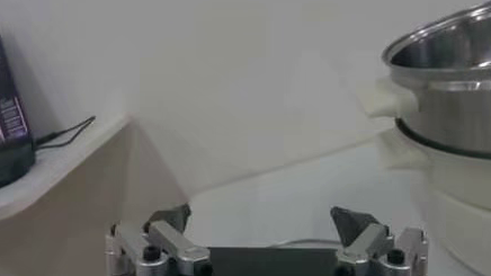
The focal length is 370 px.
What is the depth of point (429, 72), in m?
0.299
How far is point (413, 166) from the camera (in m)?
0.354
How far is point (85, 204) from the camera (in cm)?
82.3
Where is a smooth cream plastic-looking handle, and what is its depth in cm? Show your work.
Location: (389, 100)
Edges: (362, 106), (411, 91)
Span in the image = √((411 − 362)² + (106 − 91)²) = 51 px
Physical span ≈ 4.5 cm
Distance from the camera = focal length × physical span / span in the image = 370 × 4.5 / 51 = 32.6 cm
